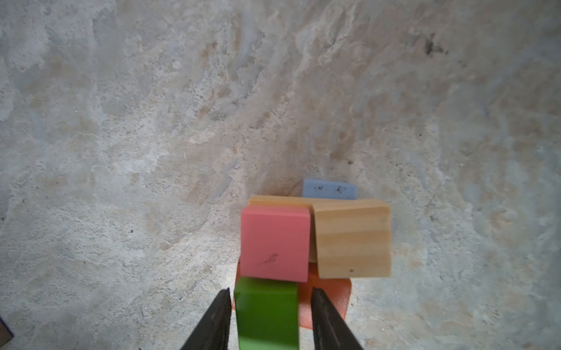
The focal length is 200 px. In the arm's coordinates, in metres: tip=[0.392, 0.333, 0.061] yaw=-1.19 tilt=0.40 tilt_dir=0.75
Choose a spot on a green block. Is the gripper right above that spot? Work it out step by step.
Green block: at (266, 299)
Going straight down, the gripper lands at: (267, 301)
Gap right in the picture ≈ 0.000 m
Gap up in the picture ≈ 0.005 m
Picture right, in the arm's axes = (cos(yaw), sin(yaw)) = (cos(-1.19), sin(-1.19)) = (0.372, -0.928)
Picture up, in the arm's axes = (-sin(yaw), cos(yaw)) = (0.928, 0.372)
Move = gap right * picture right + gap up * picture up = 0.000 * (0.372, -0.928) + 0.005 * (0.928, 0.372) = (0.005, 0.002) m
Target = tip + move = (0.392, 0.333) + (0.005, 0.002) = (0.397, 0.335) m
Length of the move = sqrt(0.005^2 + 0.002^2) = 0.005 m
Lined up (within 0.02 m)? 0.005 < 0.02, so yes
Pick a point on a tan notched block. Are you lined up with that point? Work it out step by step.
Tan notched block: at (353, 224)
Going straight down, the gripper lands at: (267, 301)
Gap right in the picture ≈ 0.036 m
Gap up in the picture ≈ 0.037 m
Picture right, in the arm's axes = (cos(yaw), sin(yaw)) = (cos(-1.19), sin(-1.19)) = (0.372, -0.928)
Picture up, in the arm's axes = (-sin(yaw), cos(yaw)) = (0.928, 0.372)
Move = gap right * picture right + gap up * picture up = 0.036 * (0.372, -0.928) + 0.037 * (0.928, 0.372) = (0.048, -0.020) m
Target = tip + move = (0.392, 0.333) + (0.048, -0.020) = (0.440, 0.313) m
Length of the move = sqrt(0.048^2 + (-0.020)^2) = 0.052 m
Lined up (within 0.02 m)? 0.052 >= 0.02, so no
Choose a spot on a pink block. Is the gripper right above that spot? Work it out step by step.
Pink block: at (275, 227)
Going straight down, the gripper lands at: (267, 301)
Gap right in the picture ≈ 0.004 m
Gap up in the picture ≈ 0.035 m
Picture right, in the arm's axes = (cos(yaw), sin(yaw)) = (cos(-1.19), sin(-1.19)) = (0.372, -0.928)
Picture up, in the arm's axes = (-sin(yaw), cos(yaw)) = (0.928, 0.372)
Move = gap right * picture right + gap up * picture up = 0.004 * (0.372, -0.928) + 0.035 * (0.928, 0.372) = (0.034, 0.009) m
Target = tip + move = (0.392, 0.333) + (0.034, 0.009) = (0.426, 0.342) m
Length of the move = sqrt(0.034^2 + 0.009^2) = 0.035 m
Lined up (within 0.02 m)? 0.035 >= 0.02, so no
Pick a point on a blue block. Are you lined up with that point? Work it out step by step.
Blue block: at (316, 188)
Going straight down, the gripper lands at: (267, 301)
Gap right in the picture ≈ 0.023 m
Gap up in the picture ≈ 0.048 m
Picture right, in the arm's axes = (cos(yaw), sin(yaw)) = (cos(-1.19), sin(-1.19)) = (0.372, -0.928)
Picture up, in the arm's axes = (-sin(yaw), cos(yaw)) = (0.928, 0.372)
Move = gap right * picture right + gap up * picture up = 0.023 * (0.372, -0.928) + 0.048 * (0.928, 0.372) = (0.053, -0.003) m
Target = tip + move = (0.392, 0.333) + (0.053, -0.003) = (0.445, 0.330) m
Length of the move = sqrt(0.053^2 + (-0.003)^2) = 0.053 m
Lined up (within 0.02 m)? 0.053 >= 0.02, so no
